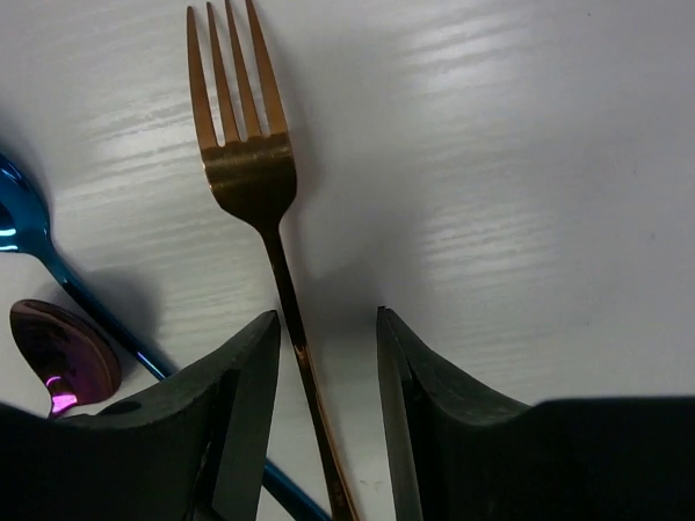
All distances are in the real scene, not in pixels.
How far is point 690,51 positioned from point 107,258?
183 millimetres

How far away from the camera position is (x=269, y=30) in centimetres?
12.4

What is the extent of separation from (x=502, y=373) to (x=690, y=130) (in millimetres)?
94

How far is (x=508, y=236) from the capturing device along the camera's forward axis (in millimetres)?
144

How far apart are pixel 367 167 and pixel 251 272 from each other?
5.0 centimetres

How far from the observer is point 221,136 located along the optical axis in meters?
0.13

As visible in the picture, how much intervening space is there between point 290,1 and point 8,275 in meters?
0.13

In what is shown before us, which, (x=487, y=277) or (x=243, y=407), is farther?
(x=487, y=277)

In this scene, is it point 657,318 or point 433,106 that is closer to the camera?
point 433,106

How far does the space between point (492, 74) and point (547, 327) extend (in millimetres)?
84

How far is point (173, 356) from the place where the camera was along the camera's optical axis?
16.0 cm

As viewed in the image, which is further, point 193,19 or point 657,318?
point 657,318

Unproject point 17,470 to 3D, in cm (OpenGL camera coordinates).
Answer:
(-2.6, -1.6, -3.5)

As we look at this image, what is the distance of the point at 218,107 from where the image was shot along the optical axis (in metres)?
0.13

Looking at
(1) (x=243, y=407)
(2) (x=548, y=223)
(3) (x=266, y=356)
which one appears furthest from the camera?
(2) (x=548, y=223)

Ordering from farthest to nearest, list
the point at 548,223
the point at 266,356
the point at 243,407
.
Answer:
the point at 548,223 → the point at 266,356 → the point at 243,407

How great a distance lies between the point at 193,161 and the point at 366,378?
0.09m

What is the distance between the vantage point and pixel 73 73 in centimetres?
12.9

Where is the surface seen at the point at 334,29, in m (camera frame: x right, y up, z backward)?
(-0.004, 0.063, -0.124)

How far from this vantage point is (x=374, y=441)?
17.2cm

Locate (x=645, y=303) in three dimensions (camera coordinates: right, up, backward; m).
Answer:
(0.099, -0.014, -0.151)

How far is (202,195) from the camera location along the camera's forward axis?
141 millimetres

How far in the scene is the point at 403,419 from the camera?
0.08m
